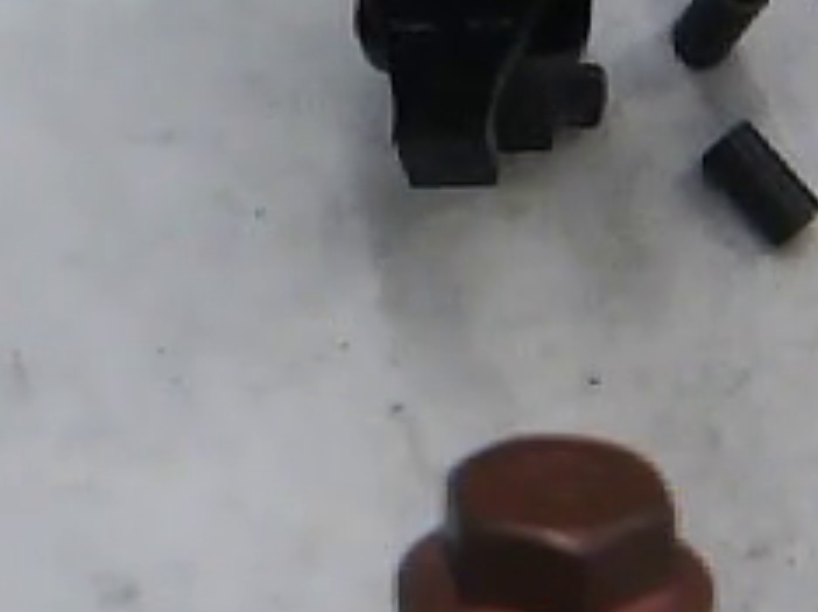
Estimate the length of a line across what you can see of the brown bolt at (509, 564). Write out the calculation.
Physical span ≈ 1.9 cm
Endpoints: (403, 564), (700, 564)
Span in the image = 700 - 403 = 297 px
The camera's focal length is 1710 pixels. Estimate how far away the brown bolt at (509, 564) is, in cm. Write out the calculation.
Depth = focal length * physical span / span in the image = 1710 * 1.9 / 297 = 10.9 cm
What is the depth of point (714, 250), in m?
0.477
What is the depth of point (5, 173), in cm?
43.0
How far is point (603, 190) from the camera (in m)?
0.473
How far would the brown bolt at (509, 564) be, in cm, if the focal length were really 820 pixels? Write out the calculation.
Depth = focal length * physical span / span in the image = 820 * 1.9 / 297 = 5.2 cm
